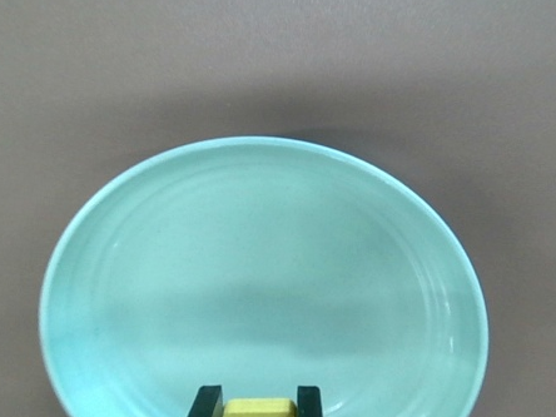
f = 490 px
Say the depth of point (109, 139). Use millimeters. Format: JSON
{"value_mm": 213}
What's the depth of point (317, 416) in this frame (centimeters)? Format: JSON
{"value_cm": 13}
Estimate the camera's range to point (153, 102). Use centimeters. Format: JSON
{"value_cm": 21}
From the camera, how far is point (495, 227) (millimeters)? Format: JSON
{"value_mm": 215}
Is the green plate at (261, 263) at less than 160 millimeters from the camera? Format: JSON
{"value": false}
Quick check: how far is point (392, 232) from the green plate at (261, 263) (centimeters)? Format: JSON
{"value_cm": 6}
